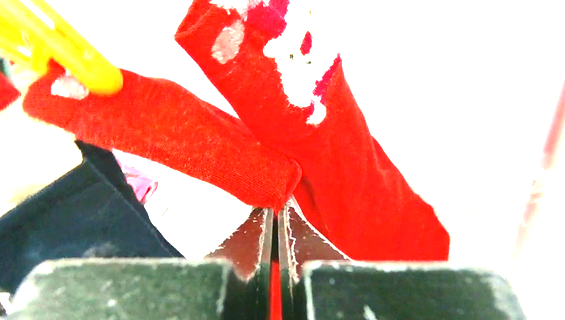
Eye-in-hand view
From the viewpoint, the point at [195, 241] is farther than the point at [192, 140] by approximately 413 millimeters.
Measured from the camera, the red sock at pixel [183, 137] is 117 millimeters away.
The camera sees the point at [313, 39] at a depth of 126 millimeters.
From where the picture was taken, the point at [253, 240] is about 90 millimeters away.
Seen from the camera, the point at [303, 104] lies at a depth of 126 millimeters.
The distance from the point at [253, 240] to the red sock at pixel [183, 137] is 47 millimeters.
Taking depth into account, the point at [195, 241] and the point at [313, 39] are 462 millimeters apart.
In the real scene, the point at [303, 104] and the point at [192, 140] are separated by 41 millimeters, point to point.
